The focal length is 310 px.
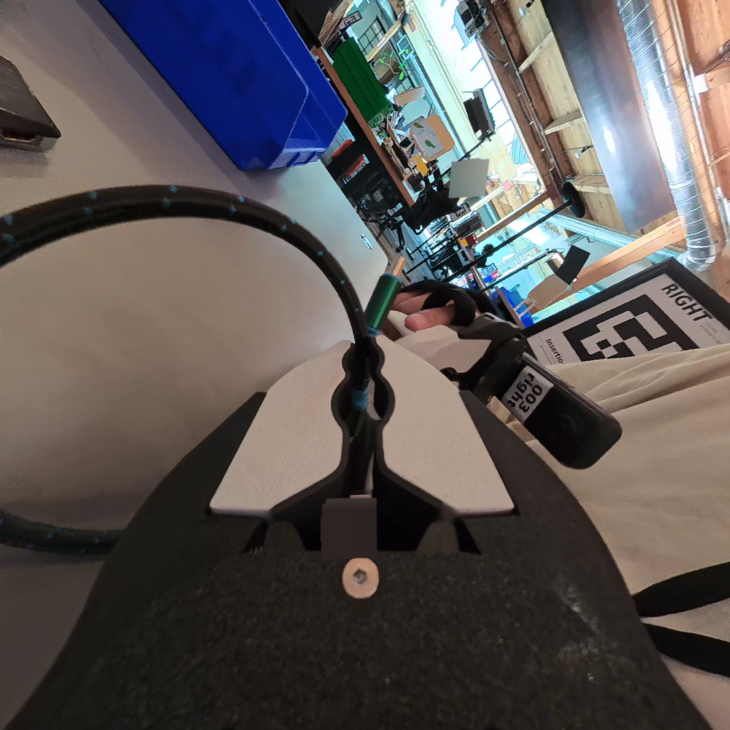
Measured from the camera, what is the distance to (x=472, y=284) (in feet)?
11.68

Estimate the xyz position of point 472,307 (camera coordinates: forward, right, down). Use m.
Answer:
(0.214, 0.075, -0.040)

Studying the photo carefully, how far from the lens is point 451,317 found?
214 mm

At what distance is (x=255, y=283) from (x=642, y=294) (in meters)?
0.71

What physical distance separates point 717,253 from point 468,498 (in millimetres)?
4710

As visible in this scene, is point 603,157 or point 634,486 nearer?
point 634,486

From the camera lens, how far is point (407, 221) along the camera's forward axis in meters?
4.08

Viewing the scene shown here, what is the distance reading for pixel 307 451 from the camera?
2.96 inches

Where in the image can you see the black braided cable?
[197,205]

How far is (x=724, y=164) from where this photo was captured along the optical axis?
3.01 meters

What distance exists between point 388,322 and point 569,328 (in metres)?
0.60

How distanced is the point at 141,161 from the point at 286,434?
24.4cm

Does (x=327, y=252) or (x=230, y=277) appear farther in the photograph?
(x=230, y=277)

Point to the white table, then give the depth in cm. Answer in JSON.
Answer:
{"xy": [157, 375], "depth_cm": 15.2}

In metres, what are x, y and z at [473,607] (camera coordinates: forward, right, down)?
(0.046, 0.016, 0.036)

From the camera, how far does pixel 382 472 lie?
0.07 m

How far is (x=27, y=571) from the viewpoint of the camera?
0.09m

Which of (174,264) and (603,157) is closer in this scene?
(174,264)

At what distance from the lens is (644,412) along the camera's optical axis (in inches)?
11.16

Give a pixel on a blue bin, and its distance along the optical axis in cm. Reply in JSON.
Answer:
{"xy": [229, 78], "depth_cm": 26.9}

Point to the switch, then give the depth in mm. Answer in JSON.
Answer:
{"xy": [19, 114], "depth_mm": 138}
